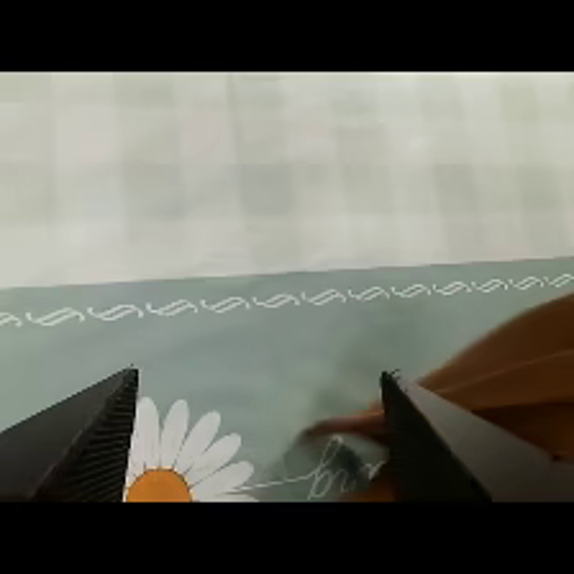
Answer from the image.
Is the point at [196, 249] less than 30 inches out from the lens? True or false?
True
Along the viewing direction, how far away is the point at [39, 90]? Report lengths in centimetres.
Around 38.1 centimetres
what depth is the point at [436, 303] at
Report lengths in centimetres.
Around 44.1 centimetres
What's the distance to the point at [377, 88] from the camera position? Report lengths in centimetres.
Around 46.7 centimetres
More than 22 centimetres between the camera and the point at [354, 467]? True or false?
True
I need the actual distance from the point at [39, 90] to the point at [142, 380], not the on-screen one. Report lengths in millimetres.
Around 190 millimetres
